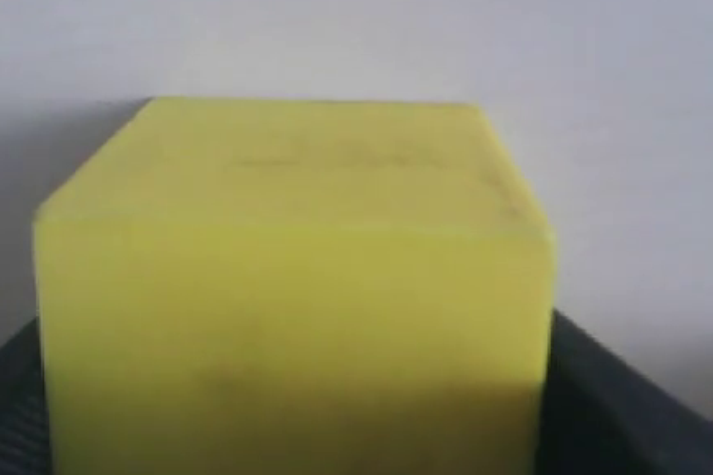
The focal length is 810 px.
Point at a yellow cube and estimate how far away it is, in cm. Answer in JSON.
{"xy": [294, 294], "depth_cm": 9.2}
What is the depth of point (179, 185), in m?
0.101
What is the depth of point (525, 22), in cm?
14.2
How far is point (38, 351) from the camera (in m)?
0.098
